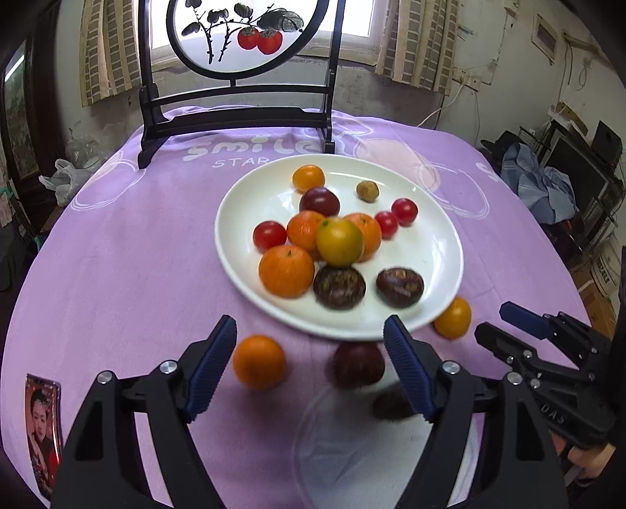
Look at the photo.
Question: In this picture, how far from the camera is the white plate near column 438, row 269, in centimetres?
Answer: I'd say 22.7 cm.

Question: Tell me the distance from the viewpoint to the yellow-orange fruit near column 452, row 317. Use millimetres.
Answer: Its depth is about 175 mm.

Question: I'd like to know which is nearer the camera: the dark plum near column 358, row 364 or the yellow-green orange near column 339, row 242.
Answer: The dark plum, by the look of it.

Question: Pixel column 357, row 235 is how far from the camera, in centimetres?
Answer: Depth: 18.3 cm.

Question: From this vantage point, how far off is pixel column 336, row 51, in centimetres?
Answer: Estimated at 28.9 cm.

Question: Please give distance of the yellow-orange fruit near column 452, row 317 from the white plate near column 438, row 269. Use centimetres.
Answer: Estimated: 6.6 cm.

